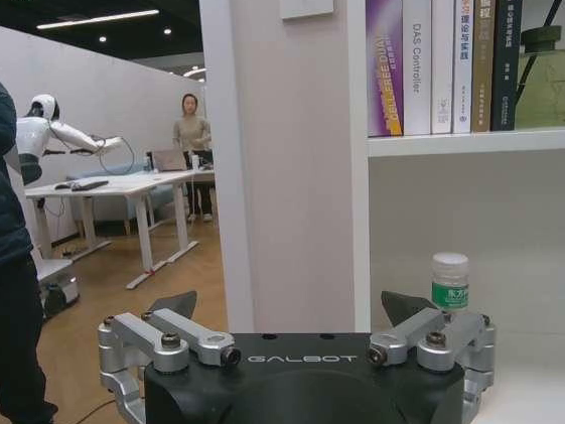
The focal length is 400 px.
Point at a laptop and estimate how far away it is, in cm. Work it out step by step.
Pixel: (165, 159)
Opposite edges: (153, 161), (184, 160)
Size in pixels = √((184 − 153)² + (161 − 160)²) = 31 px
True size ≈ 34.3 cm
Depth = focal length × true size ÷ size in pixels = 400 × 34.3 ÷ 31 = 442.6 cm
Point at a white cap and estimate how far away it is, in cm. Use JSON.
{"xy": [452, 265], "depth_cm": 44.9}
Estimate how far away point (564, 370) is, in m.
0.56
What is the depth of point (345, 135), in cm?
65.9
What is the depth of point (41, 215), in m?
3.16
